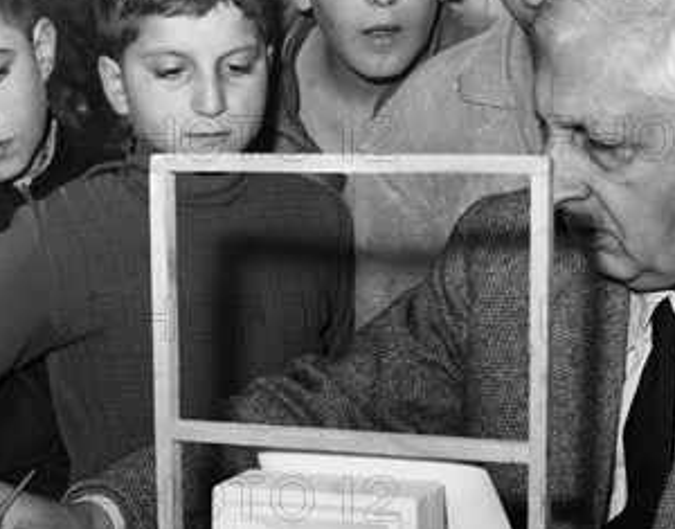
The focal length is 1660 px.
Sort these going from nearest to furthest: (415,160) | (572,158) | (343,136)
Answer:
1. (415,160)
2. (572,158)
3. (343,136)

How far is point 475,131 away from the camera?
299 centimetres

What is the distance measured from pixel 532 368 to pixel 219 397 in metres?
1.17

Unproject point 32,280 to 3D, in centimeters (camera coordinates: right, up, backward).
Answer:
(-49, -3, -264)

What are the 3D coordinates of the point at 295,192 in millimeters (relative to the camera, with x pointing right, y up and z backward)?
(-72, 124, -2868)

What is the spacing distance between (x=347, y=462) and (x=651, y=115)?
0.66 metres

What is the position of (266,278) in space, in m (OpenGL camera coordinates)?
(-0.12, -0.02, -2.79)

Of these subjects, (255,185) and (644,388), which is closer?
(644,388)

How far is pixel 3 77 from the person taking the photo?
317cm

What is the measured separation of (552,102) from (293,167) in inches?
22.1

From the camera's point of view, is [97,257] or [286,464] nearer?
[286,464]

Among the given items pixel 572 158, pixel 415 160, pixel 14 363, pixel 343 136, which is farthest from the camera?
pixel 343 136

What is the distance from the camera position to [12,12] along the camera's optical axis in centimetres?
324

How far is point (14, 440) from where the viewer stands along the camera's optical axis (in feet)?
9.43

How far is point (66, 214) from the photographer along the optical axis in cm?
269

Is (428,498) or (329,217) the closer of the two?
(428,498)

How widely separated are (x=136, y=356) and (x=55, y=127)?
682 mm

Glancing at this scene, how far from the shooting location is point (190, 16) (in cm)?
279

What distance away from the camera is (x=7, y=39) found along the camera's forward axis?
10.5 ft

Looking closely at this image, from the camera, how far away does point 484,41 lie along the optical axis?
9.99ft

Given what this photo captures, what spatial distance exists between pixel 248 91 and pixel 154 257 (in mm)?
1056

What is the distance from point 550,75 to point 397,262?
907 mm

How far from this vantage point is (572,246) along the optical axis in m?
2.29
